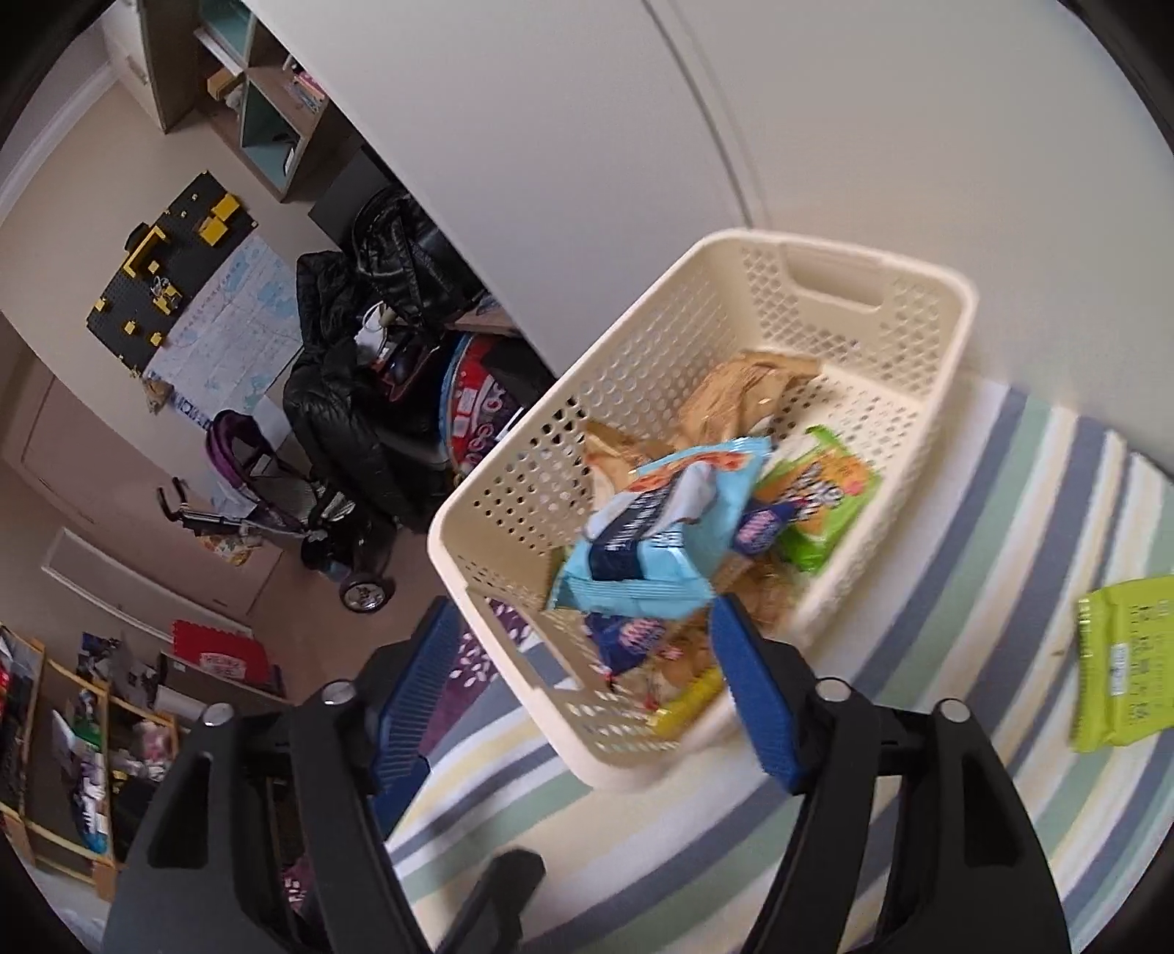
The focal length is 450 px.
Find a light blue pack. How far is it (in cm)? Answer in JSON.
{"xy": [650, 551], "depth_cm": 16.4}
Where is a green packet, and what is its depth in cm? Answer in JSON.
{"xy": [829, 481], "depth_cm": 22.5}
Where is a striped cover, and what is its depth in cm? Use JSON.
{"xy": [943, 610], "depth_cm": 17.9}
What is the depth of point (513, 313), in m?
0.649
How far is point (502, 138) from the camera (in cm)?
31.8
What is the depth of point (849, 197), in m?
0.198
